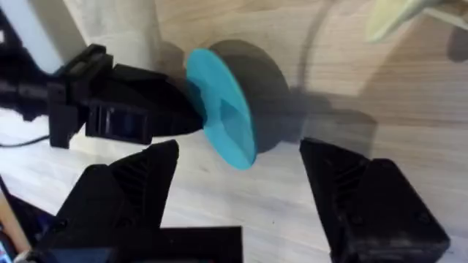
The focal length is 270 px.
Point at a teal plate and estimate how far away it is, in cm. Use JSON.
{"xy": [216, 95], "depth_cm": 23.8}
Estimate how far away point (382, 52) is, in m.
0.186
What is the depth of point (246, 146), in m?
0.225
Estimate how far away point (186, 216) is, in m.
0.384
